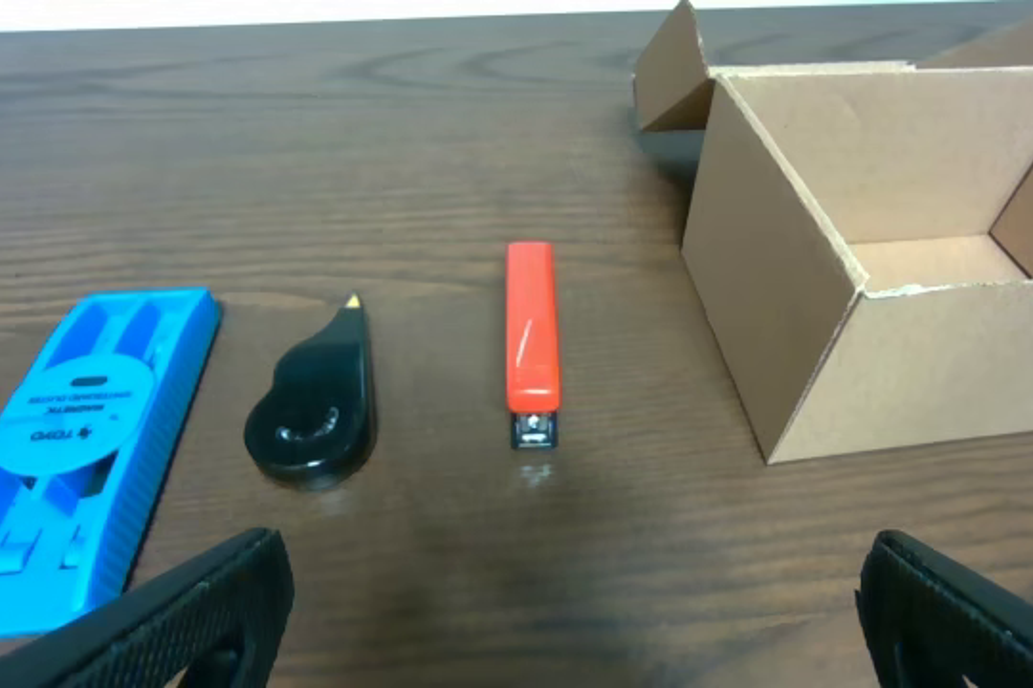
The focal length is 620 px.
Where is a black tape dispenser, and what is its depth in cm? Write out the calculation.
Pixel: (308, 430)
Endpoints: (258, 466), (370, 368)
Span in pixels = sqrt((370 - 258)**2 + (466 - 368)**2) = 149 px
True span ~ 5.6 cm
Depth = focal length * true span / span in pixels = 620 * 5.6 / 149 = 23.3 cm
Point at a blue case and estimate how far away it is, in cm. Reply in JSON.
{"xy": [58, 490], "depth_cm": 21.1}
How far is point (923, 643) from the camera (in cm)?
8.0
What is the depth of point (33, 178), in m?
0.360
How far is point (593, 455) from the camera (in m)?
0.252
